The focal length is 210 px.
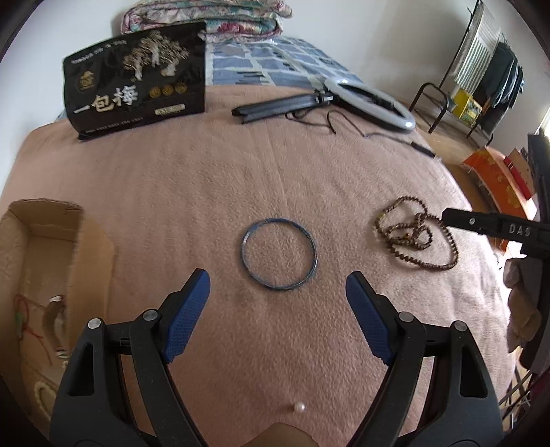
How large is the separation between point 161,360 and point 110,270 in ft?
0.47

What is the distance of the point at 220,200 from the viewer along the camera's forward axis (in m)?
0.20

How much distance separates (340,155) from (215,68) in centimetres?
43.1

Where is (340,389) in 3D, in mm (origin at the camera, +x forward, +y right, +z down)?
(123, 52, 140)

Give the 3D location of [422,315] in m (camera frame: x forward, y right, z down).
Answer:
(0.167, 0.157, 0.105)

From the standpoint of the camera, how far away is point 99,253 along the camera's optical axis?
12.1 centimetres

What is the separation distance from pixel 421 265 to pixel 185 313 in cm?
23.5

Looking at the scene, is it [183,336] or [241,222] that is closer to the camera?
[183,336]

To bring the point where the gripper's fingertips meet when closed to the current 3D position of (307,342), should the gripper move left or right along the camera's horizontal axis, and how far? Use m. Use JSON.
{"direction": "right", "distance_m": 0.025}

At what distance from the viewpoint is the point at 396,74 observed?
4.269 ft

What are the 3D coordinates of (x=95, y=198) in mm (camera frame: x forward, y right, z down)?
(176, -206, -21)

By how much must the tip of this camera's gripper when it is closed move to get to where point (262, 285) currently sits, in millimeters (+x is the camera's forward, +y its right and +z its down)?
(36, -11, 21)

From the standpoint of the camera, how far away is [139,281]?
0.15 metres

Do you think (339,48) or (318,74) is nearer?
(318,74)

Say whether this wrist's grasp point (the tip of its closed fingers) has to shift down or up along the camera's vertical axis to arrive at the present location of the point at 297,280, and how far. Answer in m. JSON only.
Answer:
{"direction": "down", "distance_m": 0.019}

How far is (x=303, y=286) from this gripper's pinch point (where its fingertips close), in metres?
0.05

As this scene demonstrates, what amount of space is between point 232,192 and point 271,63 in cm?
55.6

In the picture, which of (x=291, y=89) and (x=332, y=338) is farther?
(x=291, y=89)

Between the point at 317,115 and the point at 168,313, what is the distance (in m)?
0.36

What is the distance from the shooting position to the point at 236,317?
0.15 metres

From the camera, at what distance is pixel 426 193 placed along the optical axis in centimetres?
27.8

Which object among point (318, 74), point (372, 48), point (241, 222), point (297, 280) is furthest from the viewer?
point (372, 48)

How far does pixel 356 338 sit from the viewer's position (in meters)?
0.15

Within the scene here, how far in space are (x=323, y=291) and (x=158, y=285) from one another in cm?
13.9

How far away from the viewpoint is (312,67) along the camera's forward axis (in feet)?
1.86

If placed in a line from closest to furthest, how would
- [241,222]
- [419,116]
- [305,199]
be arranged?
[241,222]
[305,199]
[419,116]

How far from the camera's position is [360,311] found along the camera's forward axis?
0.09 m
